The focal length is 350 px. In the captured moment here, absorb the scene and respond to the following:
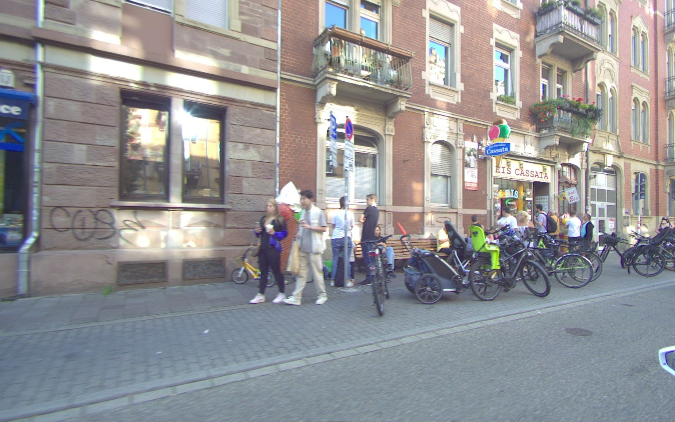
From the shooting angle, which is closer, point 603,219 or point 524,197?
point 524,197

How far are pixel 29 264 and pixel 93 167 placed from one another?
1.76 metres

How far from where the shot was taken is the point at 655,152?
18.8 meters

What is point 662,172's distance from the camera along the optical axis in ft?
62.1

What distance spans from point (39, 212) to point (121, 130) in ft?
6.17

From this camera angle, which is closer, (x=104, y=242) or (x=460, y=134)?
(x=104, y=242)

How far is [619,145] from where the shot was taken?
16.8 meters

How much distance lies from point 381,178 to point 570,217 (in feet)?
25.0

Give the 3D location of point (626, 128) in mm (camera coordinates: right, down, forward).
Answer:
(14245, -4071, 17195)

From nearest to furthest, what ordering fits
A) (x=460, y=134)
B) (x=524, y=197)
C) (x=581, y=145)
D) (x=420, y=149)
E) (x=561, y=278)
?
(x=561, y=278) → (x=420, y=149) → (x=460, y=134) → (x=524, y=197) → (x=581, y=145)

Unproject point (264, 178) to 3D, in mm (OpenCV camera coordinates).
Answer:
(-1663, -742, 7576)

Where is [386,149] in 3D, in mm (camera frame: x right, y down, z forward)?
(1284, -1684, 9477)

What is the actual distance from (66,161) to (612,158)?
20.6 m

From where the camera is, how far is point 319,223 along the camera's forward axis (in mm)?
5609

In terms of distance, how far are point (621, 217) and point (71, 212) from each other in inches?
836

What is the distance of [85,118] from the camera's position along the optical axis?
598 cm

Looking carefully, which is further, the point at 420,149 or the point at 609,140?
the point at 609,140

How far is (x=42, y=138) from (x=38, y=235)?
1.53 m

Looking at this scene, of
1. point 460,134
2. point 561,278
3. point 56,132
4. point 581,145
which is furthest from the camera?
point 581,145

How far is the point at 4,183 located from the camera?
538 cm

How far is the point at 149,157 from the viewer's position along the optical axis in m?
6.76

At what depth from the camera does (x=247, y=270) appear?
721cm

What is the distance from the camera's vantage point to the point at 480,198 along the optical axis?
1149 cm
